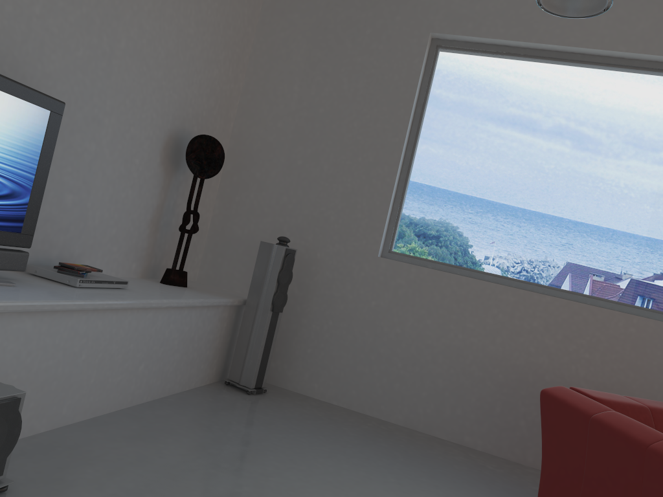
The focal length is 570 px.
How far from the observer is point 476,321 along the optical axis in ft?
13.8

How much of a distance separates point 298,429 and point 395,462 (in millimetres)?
642

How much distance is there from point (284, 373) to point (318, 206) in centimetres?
137

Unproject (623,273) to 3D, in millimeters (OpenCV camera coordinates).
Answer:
(2070, 177, 4066)

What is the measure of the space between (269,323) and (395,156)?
5.28 feet

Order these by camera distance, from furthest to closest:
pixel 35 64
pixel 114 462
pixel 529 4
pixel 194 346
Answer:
pixel 529 4, pixel 194 346, pixel 35 64, pixel 114 462

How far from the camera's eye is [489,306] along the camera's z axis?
419 centimetres

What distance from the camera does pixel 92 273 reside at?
339 centimetres

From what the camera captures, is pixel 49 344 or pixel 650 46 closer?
pixel 49 344

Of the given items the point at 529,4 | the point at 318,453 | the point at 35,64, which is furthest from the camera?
the point at 529,4

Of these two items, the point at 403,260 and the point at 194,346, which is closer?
the point at 194,346

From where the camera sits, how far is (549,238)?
4232mm

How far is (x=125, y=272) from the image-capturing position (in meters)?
3.99

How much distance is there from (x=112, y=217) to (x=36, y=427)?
1494 millimetres

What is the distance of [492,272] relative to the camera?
14.2 ft

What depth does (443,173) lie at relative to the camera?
450cm

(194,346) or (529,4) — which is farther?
(529,4)

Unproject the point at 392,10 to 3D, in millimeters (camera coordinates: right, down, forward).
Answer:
(489, -1903, 4593)

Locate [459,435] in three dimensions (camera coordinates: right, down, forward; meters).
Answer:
(0.93, 1.37, 4.18)

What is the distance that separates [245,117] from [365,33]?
1212 millimetres

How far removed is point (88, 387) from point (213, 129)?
95.0 inches

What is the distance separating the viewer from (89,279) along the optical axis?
310 cm

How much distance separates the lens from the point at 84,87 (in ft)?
10.8
